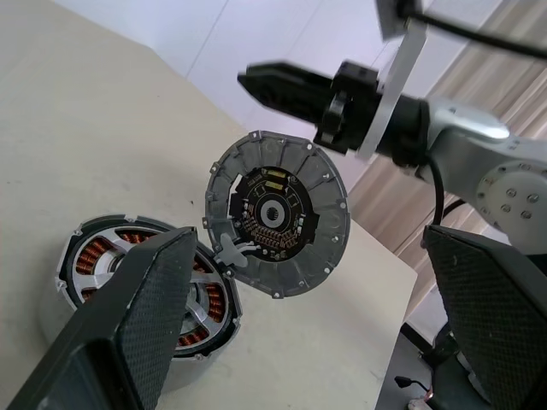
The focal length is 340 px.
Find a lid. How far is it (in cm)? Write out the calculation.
Location: (279, 213)
Opposite edges: (263, 290), (291, 136)
Size in the image = √((291 − 263)² + (290 − 136)²) = 157 px
Actual size ≈ 8.4 cm
Depth = focal length × actual size ÷ size in the image = 340 × 8.4 ÷ 157 = 18.2 cm
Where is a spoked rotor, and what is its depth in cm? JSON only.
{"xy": [109, 262], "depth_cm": 16.9}
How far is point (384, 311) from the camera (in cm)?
38.2
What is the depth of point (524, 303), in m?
0.062
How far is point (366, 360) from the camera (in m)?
0.281
